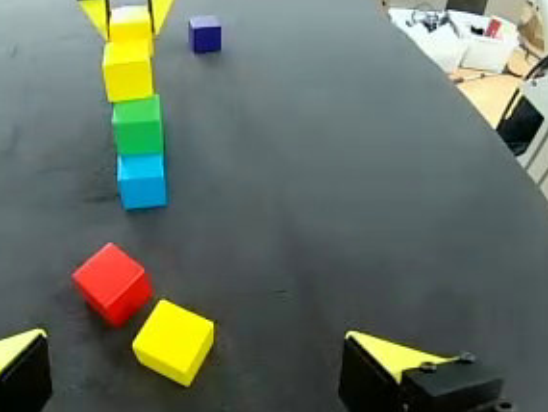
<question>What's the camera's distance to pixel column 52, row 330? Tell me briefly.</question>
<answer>The range from the camera to pixel column 52, row 330 is 206mm.</answer>
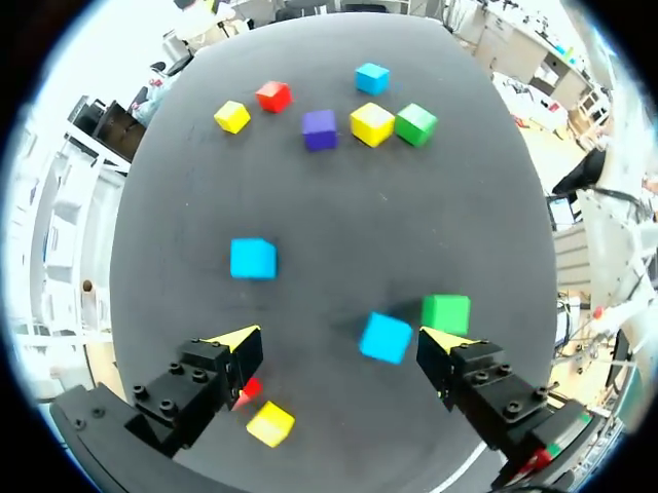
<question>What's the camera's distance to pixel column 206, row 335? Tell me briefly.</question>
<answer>The range from the camera to pixel column 206, row 335 is 189mm.</answer>
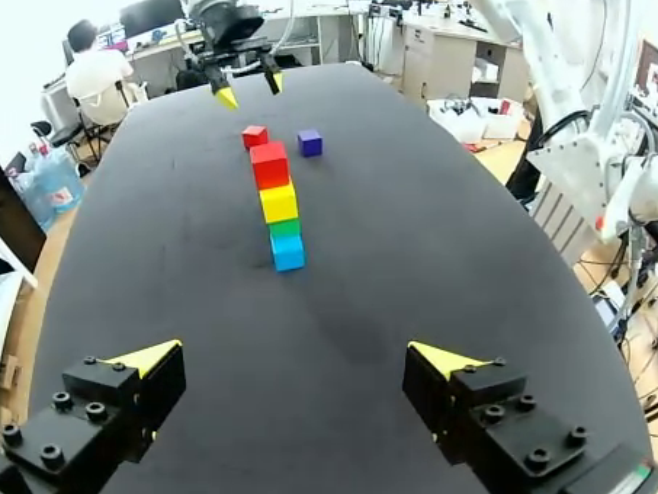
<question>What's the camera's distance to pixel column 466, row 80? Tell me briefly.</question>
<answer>The range from the camera to pixel column 466, row 80 is 1860mm.</answer>
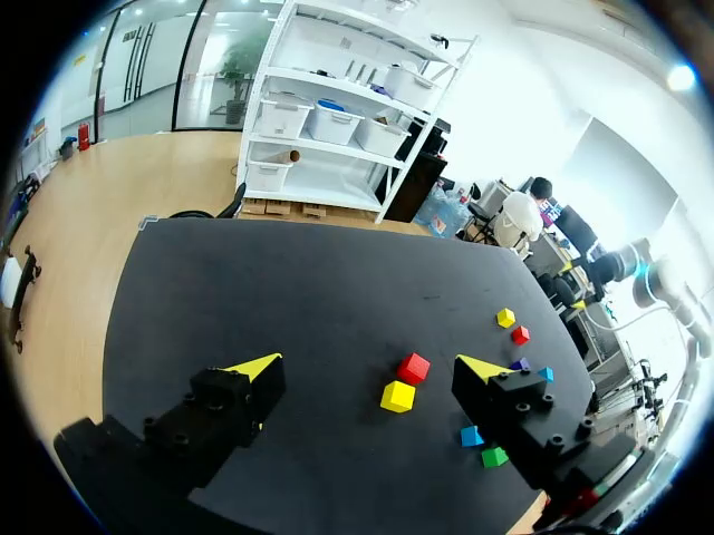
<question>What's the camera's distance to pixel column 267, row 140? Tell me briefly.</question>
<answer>The range from the camera to pixel column 267, row 140 is 1116mm.</answer>
